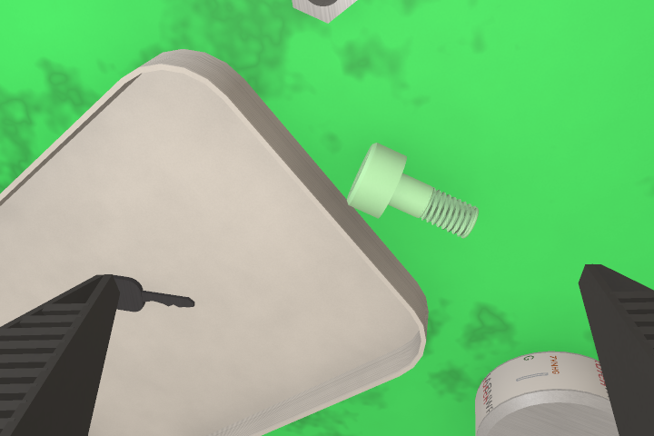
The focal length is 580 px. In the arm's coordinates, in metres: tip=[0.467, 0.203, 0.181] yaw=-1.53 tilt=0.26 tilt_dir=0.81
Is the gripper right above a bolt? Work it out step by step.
Bolt: pixel (406, 193)
Where the gripper would land: (411, 55)
Error right in the picture ≈ 0.002 m
Error up in the picture ≈ -0.054 m
Picture right, in the arm's axes = (cos(yaw), sin(yaw)) = (cos(-1.53), sin(-1.53)) = (0.041, -0.999)
Picture up, in the arm's axes = (-sin(yaw), cos(yaw)) = (0.999, 0.041)
Move = error right × picture right + error up × picture up = 0.002 × (0.041, -0.999) + (-0.054) × (0.999, 0.041) = (-0.054, -0.004) m
Goal = tip + move = (0.467, 0.203) + (-0.054, -0.004) = (0.413, 0.199) m
Length of the move = √((-0.054)² + (-0.004)²) = 0.054 m
Lined up (within 0.02 m)? 0.054 ≥ 0.02, so no
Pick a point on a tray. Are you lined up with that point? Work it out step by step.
Tray: pixel (208, 243)
Where the gripper would land: (411, 55)
Error right in the picture ≈ -0.103 m
Error up in the picture ≈ -0.103 m
Picture right, in the arm's axes = (cos(yaw), sin(yaw)) = (cos(-1.53), sin(-1.53)) = (0.041, -0.999)
Picture up, in the arm's axes = (-sin(yaw), cos(yaw)) = (0.999, 0.041)
Move = error right × picture right + error up × picture up = -0.103 × (0.041, -0.999) + (-0.103) × (0.999, 0.041) = (-0.107, 0.099) m
Goal = tip + move = (0.467, 0.203) + (-0.107, 0.099) = (0.360, 0.302) m
Length of the move = √((-0.107)² + 0.099²) = 0.146 m
Lined up (within 0.02 m)? 0.146 ≥ 0.02, so no
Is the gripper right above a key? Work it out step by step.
Key: pixel (139, 296)
Where the gripper would land: (411, 55)
Error right in the picture ≈ -0.150 m
Error up in the picture ≈ -0.142 m
Picture right, in the arm's axes = (cos(yaw), sin(yaw)) = (cos(-1.53), sin(-1.53)) = (0.041, -0.999)
Picture up, in the arm's axes = (-sin(yaw), cos(yaw)) = (0.999, 0.041)
Move = error right × picture right + error up × picture up = -0.150 × (0.041, -0.999) + (-0.142) × (0.999, 0.041) = (-0.148, 0.144) m
Goal = tip + move = (0.467, 0.203) + (-0.148, 0.144) = (0.319, 0.347) m
Length of the move = √((-0.148)² + 0.144²) = 0.206 m
Lined up (within 0.02 m)? 0.206 ≥ 0.02, so no
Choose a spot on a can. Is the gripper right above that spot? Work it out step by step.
Can: pixel (545, 398)
Where the gripper would land: (411, 55)
Error right in the picture ≈ 0.075 m
Error up in the picture ≈ -0.157 m
Picture right, in the arm's axes = (cos(yaw), sin(yaw)) = (cos(-1.53), sin(-1.53)) = (0.041, -0.999)
Picture up, in the arm's axes = (-sin(yaw), cos(yaw)) = (0.999, 0.041)
Move = error right × picture right + error up × picture up = 0.075 × (0.041, -0.999) + (-0.157) × (0.999, 0.041) = (-0.154, -0.081) m
Goal = tip + move = (0.467, 0.203) + (-0.154, -0.081) = (0.313, 0.122) m
Length of the move = √((-0.154)² + (-0.081)²) = 0.174 m
Lined up (within 0.02 m)? 0.174 ≥ 0.02, so no
